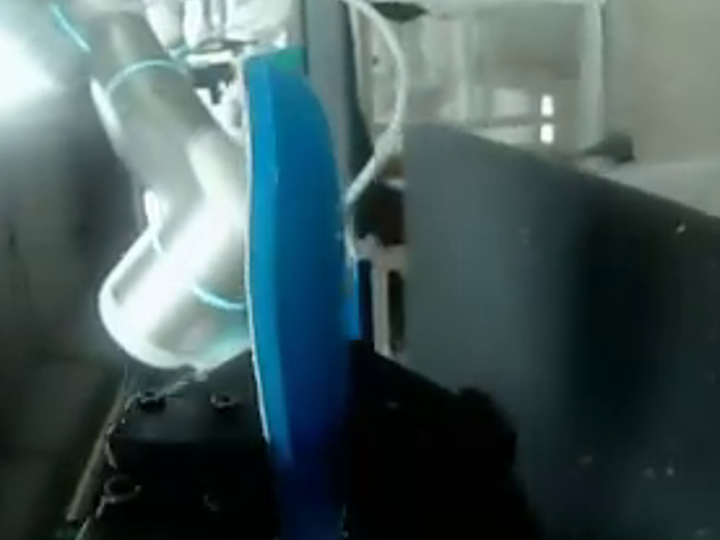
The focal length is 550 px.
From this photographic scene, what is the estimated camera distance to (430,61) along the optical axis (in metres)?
2.710

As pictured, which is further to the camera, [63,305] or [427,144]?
[63,305]

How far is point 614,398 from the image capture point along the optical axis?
0.269 m

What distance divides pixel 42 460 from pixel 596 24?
4.573 metres

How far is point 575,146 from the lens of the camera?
152.1 cm

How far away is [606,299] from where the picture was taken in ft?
0.895

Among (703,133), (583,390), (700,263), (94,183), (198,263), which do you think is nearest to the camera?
(700,263)

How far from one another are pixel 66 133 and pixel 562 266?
5514 millimetres

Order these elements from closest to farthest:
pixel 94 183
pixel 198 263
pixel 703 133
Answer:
pixel 198 263, pixel 703 133, pixel 94 183

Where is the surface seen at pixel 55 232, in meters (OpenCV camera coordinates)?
(-2.839, -0.247, 4.611)

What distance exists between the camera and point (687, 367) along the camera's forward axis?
8.18 inches

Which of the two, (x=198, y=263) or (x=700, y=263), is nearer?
(x=700, y=263)

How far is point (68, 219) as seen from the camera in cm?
486.7

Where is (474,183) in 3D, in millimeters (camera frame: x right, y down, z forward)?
(98, -72, 458)

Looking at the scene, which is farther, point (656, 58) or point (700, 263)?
point (656, 58)

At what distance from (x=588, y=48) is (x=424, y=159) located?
1.024 meters

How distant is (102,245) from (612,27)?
5.757m

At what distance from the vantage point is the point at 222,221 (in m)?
0.367

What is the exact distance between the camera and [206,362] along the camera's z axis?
0.442 metres

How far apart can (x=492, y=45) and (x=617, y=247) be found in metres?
1.973

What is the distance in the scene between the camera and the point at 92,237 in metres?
5.540

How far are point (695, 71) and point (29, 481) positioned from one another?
4555 mm

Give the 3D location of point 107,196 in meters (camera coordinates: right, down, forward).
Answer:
(-2.804, -0.745, 5.648)
